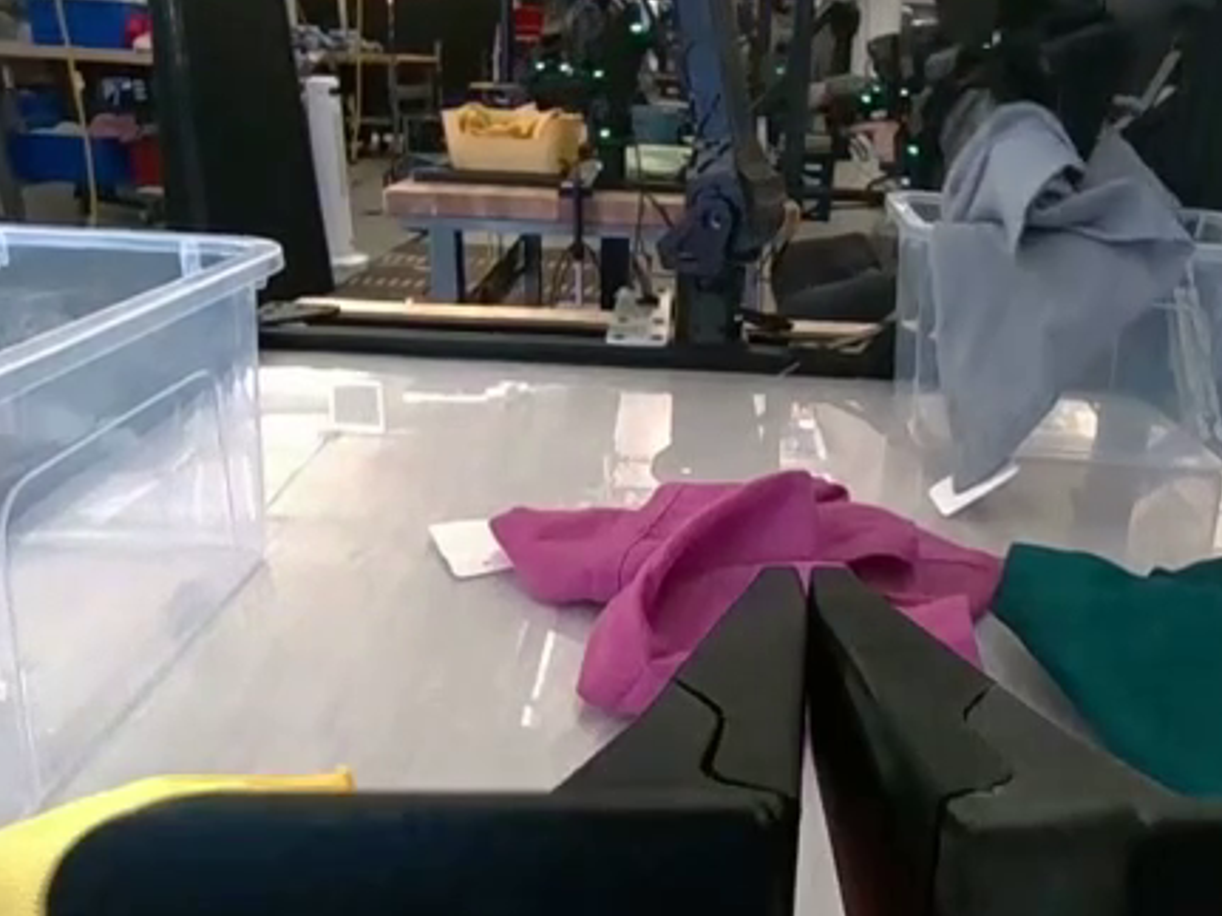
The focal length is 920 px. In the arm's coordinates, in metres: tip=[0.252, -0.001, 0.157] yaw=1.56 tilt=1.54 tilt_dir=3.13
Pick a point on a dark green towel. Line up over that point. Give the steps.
Dark green towel: at (1189, 659)
Spot straight below the gripper: below the image
Gap right in the image ≈ 0.183 m
Gap up in the image ≈ 0.218 m
Image right, in the arm's axes = (cos(yaw), sin(yaw)) = (cos(1.56), sin(1.56)) = (0.011, 1.000)
Image up, in the arm's axes = (-sin(yaw), cos(yaw)) = (-1.000, 0.011)
Move = gap right · image right + gap up · image up = 0.183 · (0.011, 1.000) + 0.218 · (-1.000, 0.011) = (-0.216, 0.185) m
Target = tip + move = (0.252, -0.001) + (-0.216, 0.185) = (0.036, 0.184) m
Length of the move = √((-0.216)² + 0.185²) = 0.284 m
Lined up already (within 0.02 m)? 0.284 ≥ 0.02, so no
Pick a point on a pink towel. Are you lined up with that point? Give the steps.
Pink towel: at (667, 560)
Spot straight below the gripper: below the image
Gap right in the image ≈ -0.029 m
Gap up in the image ≈ 0.224 m
Image right, in the arm's axes = (cos(yaw), sin(yaw)) = (cos(1.56), sin(1.56)) = (0.011, 1.000)
Image up, in the arm's axes = (-sin(yaw), cos(yaw)) = (-1.000, 0.011)
Move = gap right · image right + gap up · image up = -0.029 · (0.011, 1.000) + 0.224 · (-1.000, 0.011) = (-0.224, -0.027) m
Target = tip + move = (0.252, -0.001) + (-0.224, -0.027) = (0.028, -0.028) m
Length of the move = √((-0.224)² + (-0.027)²) = 0.226 m
Lined up (within 0.02 m)? 0.226 ≥ 0.02, so no
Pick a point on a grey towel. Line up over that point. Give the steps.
Grey towel: at (1056, 245)
Spot straight below the gripper: below the image
Gap right in the image ≈ 0.160 m
Gap up in the image ≈ 0.384 m
Image right, in the arm's axes = (cos(yaw), sin(yaw)) = (cos(1.56), sin(1.56)) = (0.011, 1.000)
Image up, in the arm's axes = (-sin(yaw), cos(yaw)) = (-1.000, 0.011)
Move = gap right · image right + gap up · image up = 0.160 · (0.011, 1.000) + 0.384 · (-1.000, 0.011) = (-0.382, 0.164) m
Target = tip + move = (0.252, -0.001) + (-0.382, 0.164) = (-0.130, 0.163) m
Length of the move = √((-0.382)² + 0.164²) = 0.416 m
Lined up already (within 0.02 m)? 0.416 ≥ 0.02, so no
